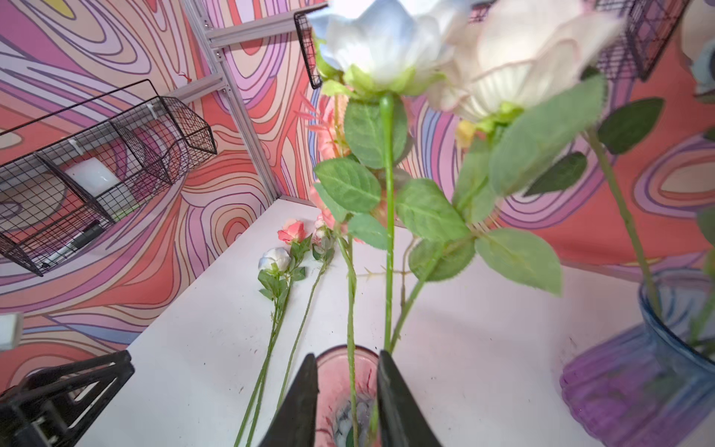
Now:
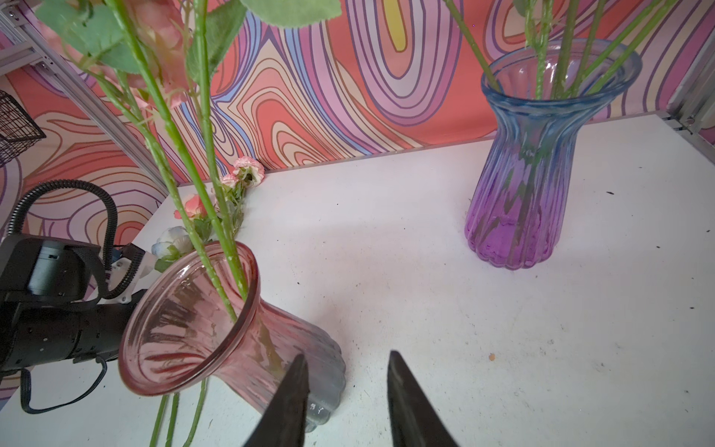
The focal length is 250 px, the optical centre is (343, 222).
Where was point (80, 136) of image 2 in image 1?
[229, 144]
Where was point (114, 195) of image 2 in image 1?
[236, 194]
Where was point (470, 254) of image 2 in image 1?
[559, 404]
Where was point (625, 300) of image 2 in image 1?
out of view
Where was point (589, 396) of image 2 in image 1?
out of view
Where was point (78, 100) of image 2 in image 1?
[236, 117]
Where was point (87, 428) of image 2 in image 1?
[188, 396]
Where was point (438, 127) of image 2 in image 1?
[547, 240]
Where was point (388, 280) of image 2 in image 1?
[465, 389]
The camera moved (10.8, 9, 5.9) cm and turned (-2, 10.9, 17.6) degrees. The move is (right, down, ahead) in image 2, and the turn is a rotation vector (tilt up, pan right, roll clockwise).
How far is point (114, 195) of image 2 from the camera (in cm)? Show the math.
In image 1: (236, 194)
Lens distortion: small
With the camera's turn undone = (236, 194) rotated by (2, -10.9, -17.6) degrees = (169, 227)
Parallax in x = 169 - 114 = 55 px
Pixels from centre = 169 - 343 = -174 px
Depth = (focal length · move right - pixels from centre · move ahead) / parallax = (250 · 10.8 - (-174) · 5.9) / 55 = (2700 - (-1026.6)) / 55 = 3726.6 / 55 = 67.8 cm
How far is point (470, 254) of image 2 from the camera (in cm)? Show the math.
In image 1: (559, 404)
Lens distortion: small, but non-square pixels can throw off triangulation
Depth by eye ≈ 35.9 cm
